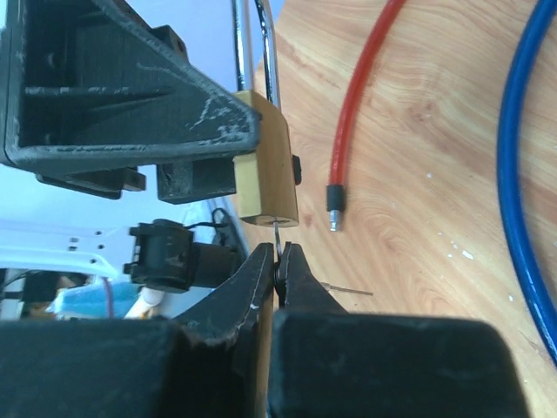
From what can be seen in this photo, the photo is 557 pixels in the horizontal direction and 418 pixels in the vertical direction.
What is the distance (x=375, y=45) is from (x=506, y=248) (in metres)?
0.240

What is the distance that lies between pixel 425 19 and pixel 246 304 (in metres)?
0.331

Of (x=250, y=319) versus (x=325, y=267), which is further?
(x=325, y=267)

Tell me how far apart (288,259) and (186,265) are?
0.394 metres

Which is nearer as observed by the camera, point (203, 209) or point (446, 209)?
point (446, 209)

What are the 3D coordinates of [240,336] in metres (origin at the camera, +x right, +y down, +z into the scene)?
(-0.006, 0.021, 0.062)

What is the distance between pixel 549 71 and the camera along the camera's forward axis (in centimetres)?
22.1

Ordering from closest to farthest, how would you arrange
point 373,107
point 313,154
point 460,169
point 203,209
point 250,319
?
1. point 250,319
2. point 460,169
3. point 373,107
4. point 313,154
5. point 203,209

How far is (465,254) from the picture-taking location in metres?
0.246

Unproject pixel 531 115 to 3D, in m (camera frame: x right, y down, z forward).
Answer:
(0.157, -0.058, 0.226)

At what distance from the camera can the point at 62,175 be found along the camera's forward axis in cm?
13.5

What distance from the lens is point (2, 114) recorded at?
125 millimetres

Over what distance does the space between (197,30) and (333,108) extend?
351 mm

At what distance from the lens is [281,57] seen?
572 mm

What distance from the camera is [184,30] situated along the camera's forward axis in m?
0.631

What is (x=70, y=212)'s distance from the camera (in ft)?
2.459

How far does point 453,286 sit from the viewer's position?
0.819 feet

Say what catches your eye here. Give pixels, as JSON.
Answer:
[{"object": "thin metal key", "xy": [277, 235]}]
